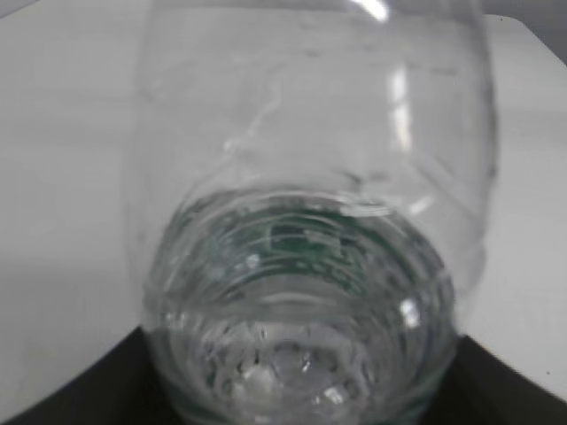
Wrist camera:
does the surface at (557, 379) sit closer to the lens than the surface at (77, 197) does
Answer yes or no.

Yes

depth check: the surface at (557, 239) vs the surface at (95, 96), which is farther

The surface at (95, 96)

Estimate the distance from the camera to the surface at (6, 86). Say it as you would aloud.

Thirteen inches

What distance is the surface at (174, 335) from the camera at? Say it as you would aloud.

Four inches

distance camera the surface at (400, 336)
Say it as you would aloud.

Four inches

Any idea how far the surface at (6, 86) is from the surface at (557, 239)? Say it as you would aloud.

Fifteen inches

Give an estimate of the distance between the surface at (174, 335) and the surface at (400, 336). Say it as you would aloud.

Two inches

